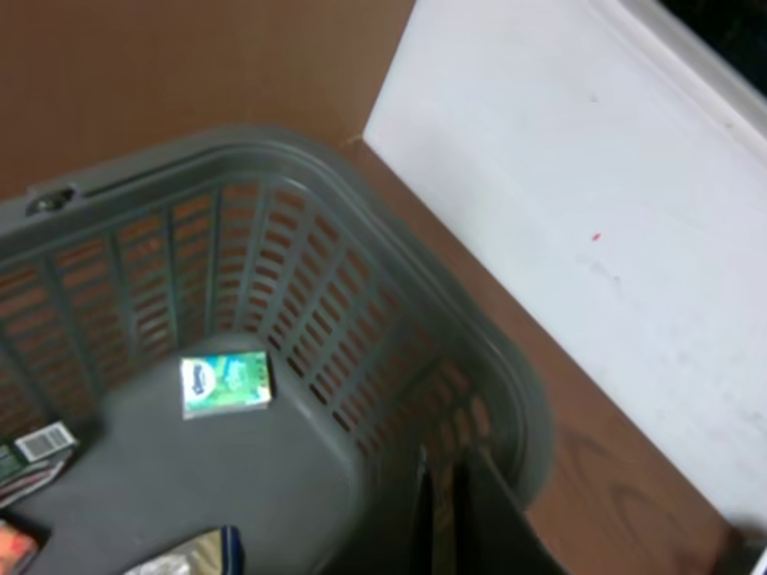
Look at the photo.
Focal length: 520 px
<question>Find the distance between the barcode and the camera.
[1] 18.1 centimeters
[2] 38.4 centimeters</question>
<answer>[2]</answer>
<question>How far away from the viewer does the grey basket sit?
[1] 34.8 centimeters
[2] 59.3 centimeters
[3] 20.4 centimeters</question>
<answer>[1]</answer>
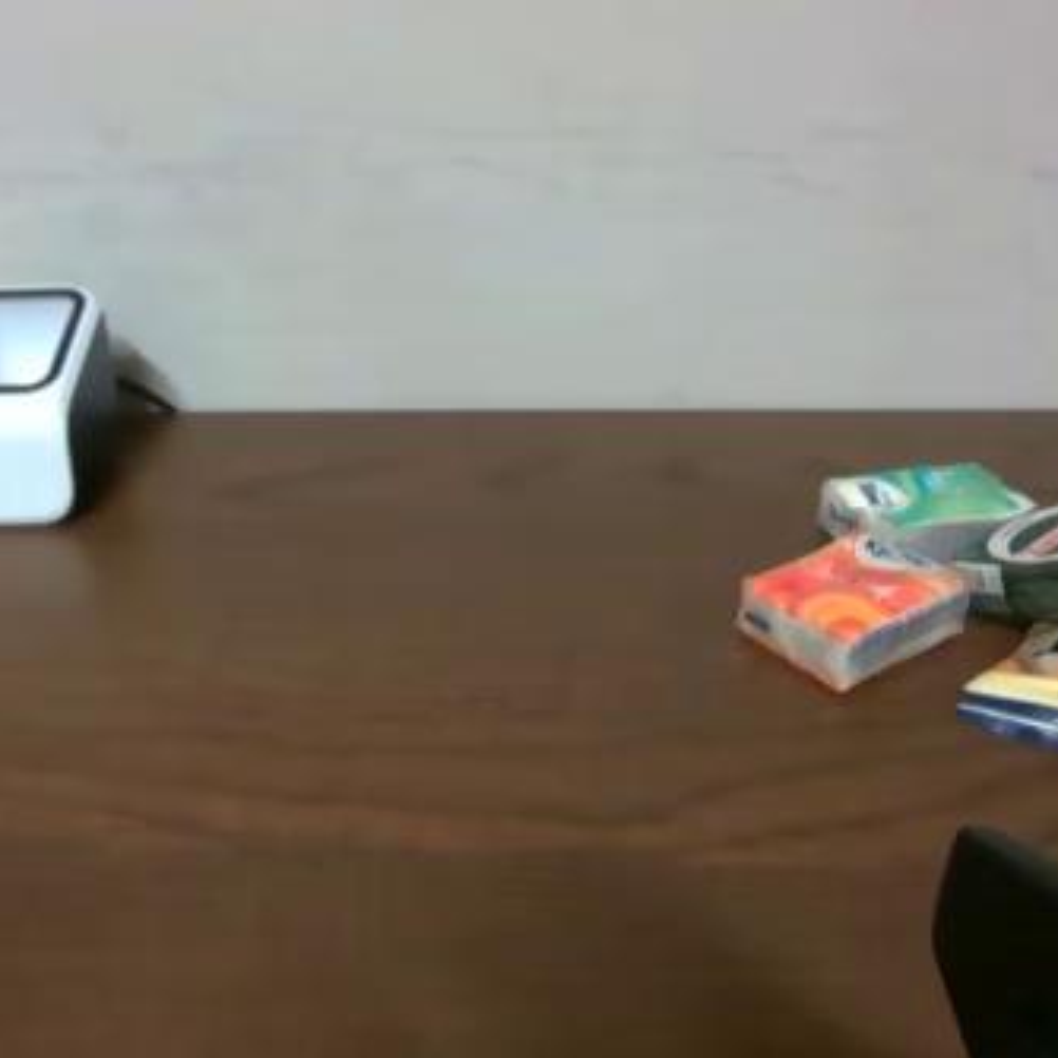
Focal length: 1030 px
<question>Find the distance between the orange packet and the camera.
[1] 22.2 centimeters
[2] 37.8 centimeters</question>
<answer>[2]</answer>
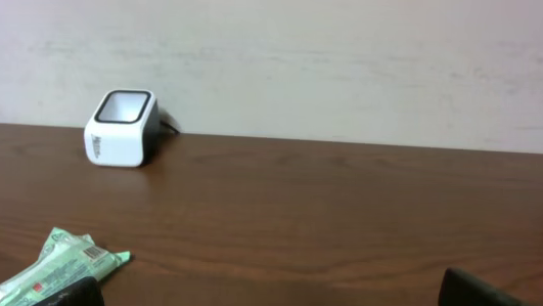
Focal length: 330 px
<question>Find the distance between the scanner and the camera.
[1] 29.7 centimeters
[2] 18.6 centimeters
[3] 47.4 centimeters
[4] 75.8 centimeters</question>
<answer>[3]</answer>
